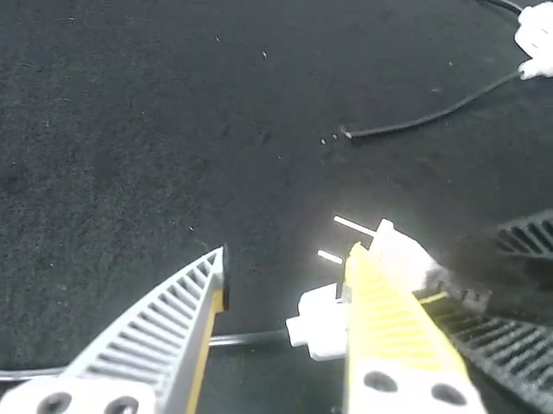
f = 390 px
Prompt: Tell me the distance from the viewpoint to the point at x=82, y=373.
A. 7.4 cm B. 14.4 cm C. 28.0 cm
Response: A

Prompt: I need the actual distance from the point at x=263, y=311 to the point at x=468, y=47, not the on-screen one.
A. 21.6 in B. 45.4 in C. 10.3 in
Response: C

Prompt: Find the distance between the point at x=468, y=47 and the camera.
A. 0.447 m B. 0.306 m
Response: B

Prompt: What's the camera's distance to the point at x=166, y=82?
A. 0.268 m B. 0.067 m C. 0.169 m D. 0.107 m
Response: A

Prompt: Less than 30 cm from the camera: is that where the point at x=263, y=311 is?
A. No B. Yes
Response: B

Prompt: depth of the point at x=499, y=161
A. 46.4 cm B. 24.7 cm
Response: B

